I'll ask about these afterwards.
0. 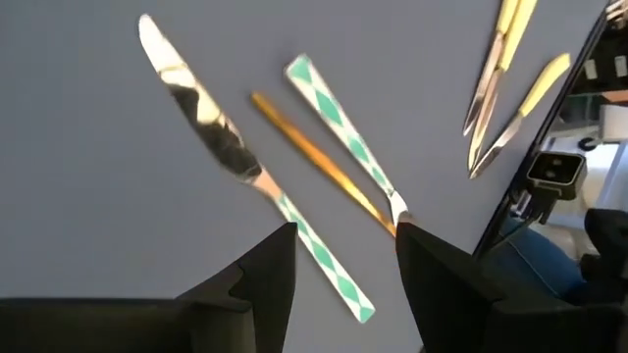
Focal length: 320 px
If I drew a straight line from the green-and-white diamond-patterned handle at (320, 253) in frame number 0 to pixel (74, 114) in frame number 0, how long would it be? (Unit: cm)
15.4
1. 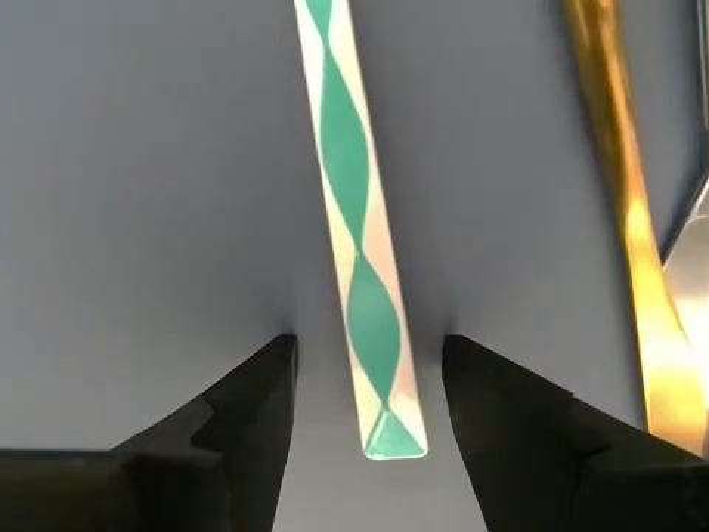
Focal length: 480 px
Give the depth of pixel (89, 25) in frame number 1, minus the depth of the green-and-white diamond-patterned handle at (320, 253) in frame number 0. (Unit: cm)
-13.5
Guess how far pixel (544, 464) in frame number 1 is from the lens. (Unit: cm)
6.8
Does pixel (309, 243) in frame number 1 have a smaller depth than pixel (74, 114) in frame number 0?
Yes.
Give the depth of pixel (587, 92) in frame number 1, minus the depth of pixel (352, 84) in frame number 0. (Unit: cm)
-12.5
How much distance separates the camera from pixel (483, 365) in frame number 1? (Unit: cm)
8.9
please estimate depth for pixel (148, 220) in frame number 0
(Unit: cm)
15.7
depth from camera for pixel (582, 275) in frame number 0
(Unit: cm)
61.0
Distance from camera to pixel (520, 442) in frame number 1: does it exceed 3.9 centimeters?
Yes.
